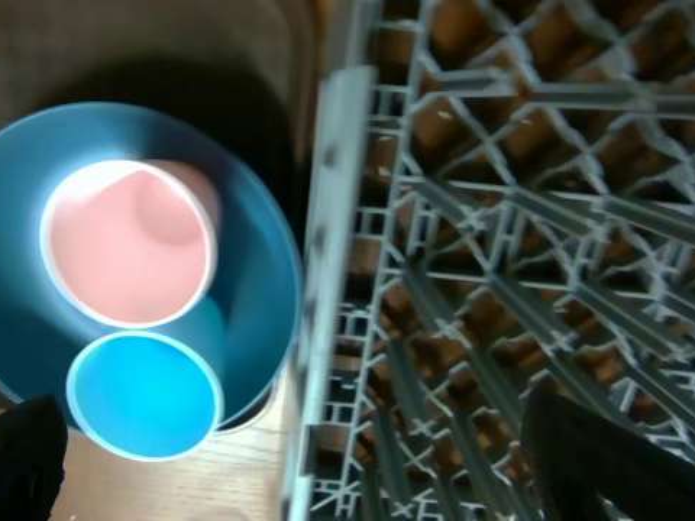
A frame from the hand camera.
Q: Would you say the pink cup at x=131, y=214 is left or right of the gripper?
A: left
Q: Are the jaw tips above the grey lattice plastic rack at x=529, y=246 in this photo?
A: no
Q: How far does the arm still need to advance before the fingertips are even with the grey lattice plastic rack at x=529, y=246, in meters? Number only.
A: 0.187
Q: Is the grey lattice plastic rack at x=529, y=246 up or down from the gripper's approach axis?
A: down
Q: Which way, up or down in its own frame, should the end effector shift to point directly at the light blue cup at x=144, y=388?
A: down
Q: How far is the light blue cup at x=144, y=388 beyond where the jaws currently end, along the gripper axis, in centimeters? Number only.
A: 14.4
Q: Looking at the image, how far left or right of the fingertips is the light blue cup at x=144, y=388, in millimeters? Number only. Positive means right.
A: -81
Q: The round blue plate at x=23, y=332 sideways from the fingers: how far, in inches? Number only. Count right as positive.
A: -6.5
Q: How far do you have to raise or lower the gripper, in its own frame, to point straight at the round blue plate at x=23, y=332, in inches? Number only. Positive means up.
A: -3.7
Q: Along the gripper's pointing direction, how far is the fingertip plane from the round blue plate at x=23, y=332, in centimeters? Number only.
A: 17.6
